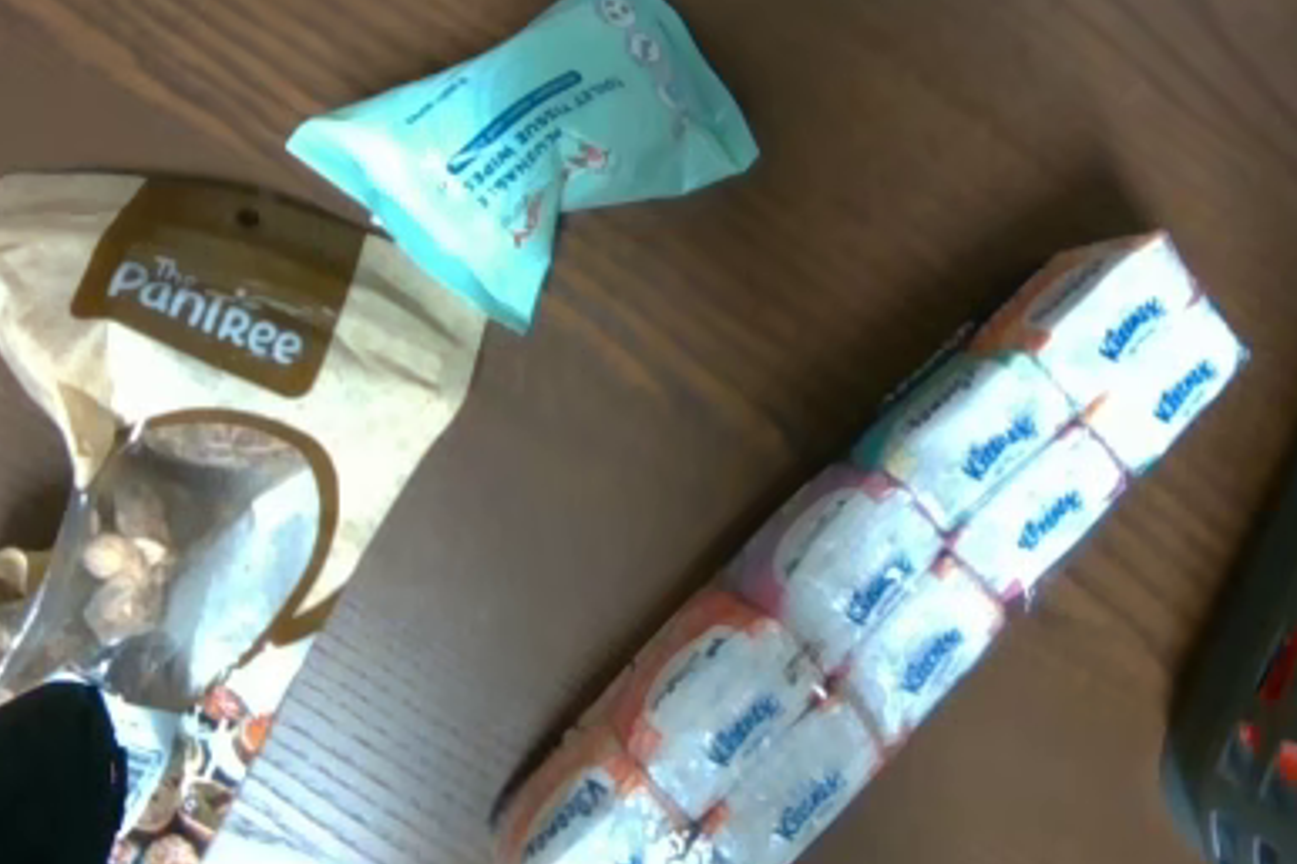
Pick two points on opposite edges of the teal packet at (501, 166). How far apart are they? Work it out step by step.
Real size ≈ 11.4 cm
Endpoints: (396, 237), (690, 42)
Apparent size = √((690 - 396)² + (237 - 42)²) = 353 px
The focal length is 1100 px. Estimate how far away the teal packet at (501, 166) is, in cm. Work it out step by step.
Depth = focal length · real size / apparent size = 1100 · 11.4 / 353 = 35.5 cm
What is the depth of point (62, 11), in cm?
34.6
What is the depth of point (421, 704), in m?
0.35
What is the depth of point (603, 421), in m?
0.37
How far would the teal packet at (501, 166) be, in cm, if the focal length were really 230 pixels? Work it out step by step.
Depth = focal length · real size / apparent size = 230 · 11.4 / 353 = 7.4 cm
